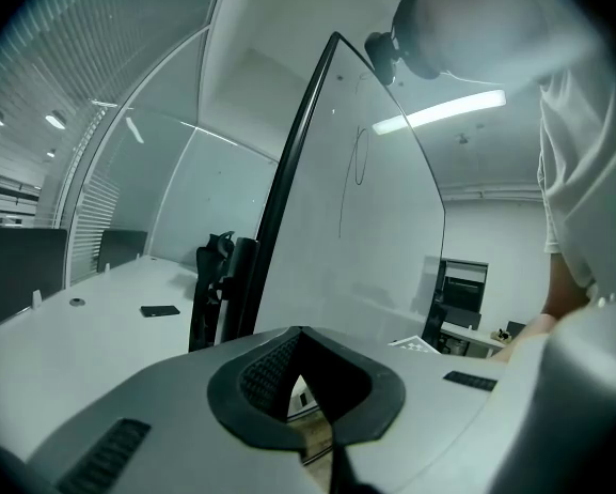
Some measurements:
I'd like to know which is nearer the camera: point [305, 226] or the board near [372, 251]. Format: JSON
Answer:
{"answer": "point [305, 226]"}
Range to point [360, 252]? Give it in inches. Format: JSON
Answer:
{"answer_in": 11.4}
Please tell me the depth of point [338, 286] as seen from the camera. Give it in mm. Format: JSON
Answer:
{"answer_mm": 258}
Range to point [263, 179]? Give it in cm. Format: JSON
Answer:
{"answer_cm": 200.2}
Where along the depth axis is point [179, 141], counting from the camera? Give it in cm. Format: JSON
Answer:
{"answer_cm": 138.1}
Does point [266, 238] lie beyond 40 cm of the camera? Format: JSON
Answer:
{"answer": false}
